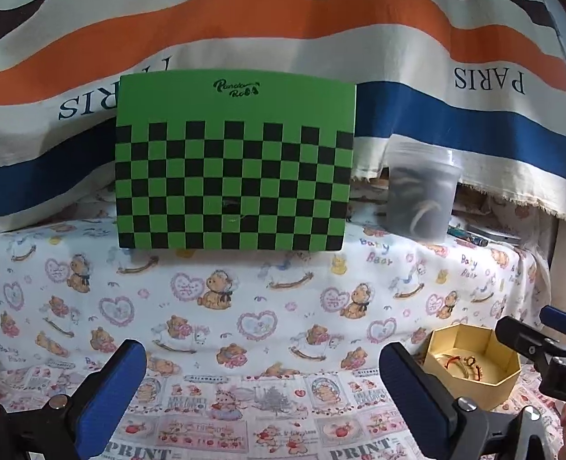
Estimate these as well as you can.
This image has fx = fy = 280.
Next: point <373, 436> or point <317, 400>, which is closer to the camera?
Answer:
Point <373, 436>
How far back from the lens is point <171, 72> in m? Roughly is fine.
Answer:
0.16 meters
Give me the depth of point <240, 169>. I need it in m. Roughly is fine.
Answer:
0.18 meters
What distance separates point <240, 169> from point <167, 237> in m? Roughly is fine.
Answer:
0.07 meters
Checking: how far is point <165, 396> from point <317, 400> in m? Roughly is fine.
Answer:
0.14 meters
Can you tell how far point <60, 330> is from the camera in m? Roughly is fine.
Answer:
0.20 meters
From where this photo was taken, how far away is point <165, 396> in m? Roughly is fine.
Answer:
0.20 meters
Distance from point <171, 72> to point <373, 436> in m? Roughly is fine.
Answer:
0.32 meters
